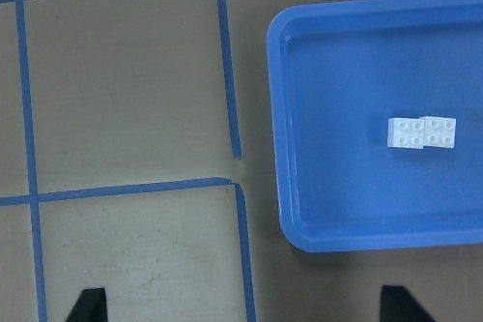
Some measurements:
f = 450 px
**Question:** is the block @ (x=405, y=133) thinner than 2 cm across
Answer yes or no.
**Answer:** No.

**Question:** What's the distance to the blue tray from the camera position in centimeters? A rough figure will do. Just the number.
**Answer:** 51

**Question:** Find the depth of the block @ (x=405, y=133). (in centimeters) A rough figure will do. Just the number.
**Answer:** 49

